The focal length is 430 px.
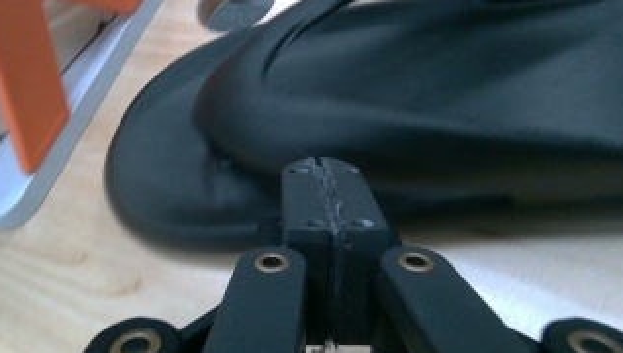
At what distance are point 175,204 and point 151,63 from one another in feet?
0.348

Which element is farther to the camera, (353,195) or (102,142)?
(102,142)

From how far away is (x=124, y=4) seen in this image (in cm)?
23.6

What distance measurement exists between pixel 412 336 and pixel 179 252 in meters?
0.142

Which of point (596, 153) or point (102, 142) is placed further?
point (102, 142)

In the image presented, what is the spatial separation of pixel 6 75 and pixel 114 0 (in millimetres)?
77

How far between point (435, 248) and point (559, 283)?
41 mm

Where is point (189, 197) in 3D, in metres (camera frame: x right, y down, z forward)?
(-0.051, 0.009, 0.174)

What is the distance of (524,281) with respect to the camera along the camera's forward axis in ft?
0.506

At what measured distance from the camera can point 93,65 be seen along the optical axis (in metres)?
0.231

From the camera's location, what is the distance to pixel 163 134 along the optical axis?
7.42 inches

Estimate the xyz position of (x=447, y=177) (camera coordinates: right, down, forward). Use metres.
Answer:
(0.047, 0.000, 0.150)

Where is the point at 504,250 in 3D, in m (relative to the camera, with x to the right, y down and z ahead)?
(0.070, 0.027, 0.160)

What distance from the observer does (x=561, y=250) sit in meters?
0.156

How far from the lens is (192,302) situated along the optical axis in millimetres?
173

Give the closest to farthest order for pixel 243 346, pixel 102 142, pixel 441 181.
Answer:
pixel 243 346 → pixel 441 181 → pixel 102 142

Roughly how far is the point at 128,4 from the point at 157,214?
0.137 meters

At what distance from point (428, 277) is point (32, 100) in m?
0.202

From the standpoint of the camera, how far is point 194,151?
0.182 metres

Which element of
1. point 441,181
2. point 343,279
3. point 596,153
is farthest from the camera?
point 441,181

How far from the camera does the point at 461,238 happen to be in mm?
165

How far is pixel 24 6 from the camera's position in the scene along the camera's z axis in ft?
0.593

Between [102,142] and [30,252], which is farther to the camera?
[102,142]
